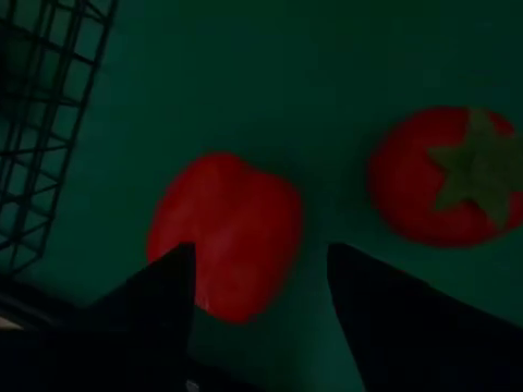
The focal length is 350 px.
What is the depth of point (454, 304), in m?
0.067
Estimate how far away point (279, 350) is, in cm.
22.4
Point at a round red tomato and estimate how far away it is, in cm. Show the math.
Pixel: (490, 201)
Endpoints: (419, 112), (481, 242)
Size in the image = √((481 - 419)² + (242 - 112)²) = 144 px
Real size ≈ 6.1 cm
Depth = focal length × real size / size in the image = 350 × 6.1 / 144 = 14.8 cm
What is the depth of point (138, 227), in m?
0.237
